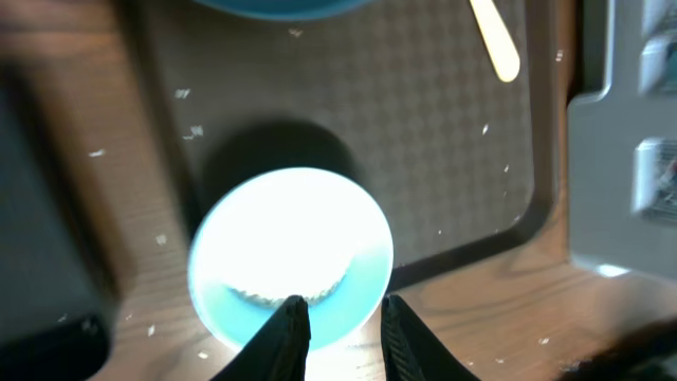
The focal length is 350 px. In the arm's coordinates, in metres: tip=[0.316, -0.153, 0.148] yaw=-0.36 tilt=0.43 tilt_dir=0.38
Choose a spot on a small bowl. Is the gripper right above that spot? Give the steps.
Small bowl: at (234, 318)
Going straight down, the gripper lands at: (269, 206)
Gap right in the image ≈ -0.027 m
Gap up in the image ≈ -0.069 m
Image right, in the arm's axes = (cos(yaw), sin(yaw)) = (cos(-0.36), sin(-0.36)) = (0.936, -0.352)
Image up, in the arm's axes = (-sin(yaw), cos(yaw)) = (0.352, 0.936)
Move = gap right × image right + gap up × image up = -0.027 × (0.936, -0.352) + (-0.069) × (0.352, 0.936) = (-0.050, -0.055) m
Target = tip + move = (0.316, -0.153) + (-0.050, -0.055) = (0.266, -0.208) m
Distance to move = √((-0.050)² + (-0.055)²) = 0.074 m
Lined up (within 0.02 m)? 0.074 ≥ 0.02, so no
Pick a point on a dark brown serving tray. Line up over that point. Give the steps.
Dark brown serving tray: at (361, 94)
Going straight down, the gripper lands at: (269, 206)
Gap right in the image ≈ 0.066 m
Gap up in the image ≈ 0.075 m
Image right, in the arm's axes = (cos(yaw), sin(yaw)) = (cos(-0.36), sin(-0.36)) = (0.936, -0.352)
Image up, in the arm's axes = (-sin(yaw), cos(yaw)) = (0.352, 0.936)
Move = gap right × image right + gap up × image up = 0.066 × (0.936, -0.352) + 0.075 × (0.352, 0.936) = (0.088, 0.047) m
Target = tip + move = (0.316, -0.153) + (0.088, 0.047) = (0.404, -0.106) m
Distance to move = √(0.088² + 0.047²) = 0.100 m
Lined up to begin with (within 0.02 m)? 0.100 ≥ 0.02, so no
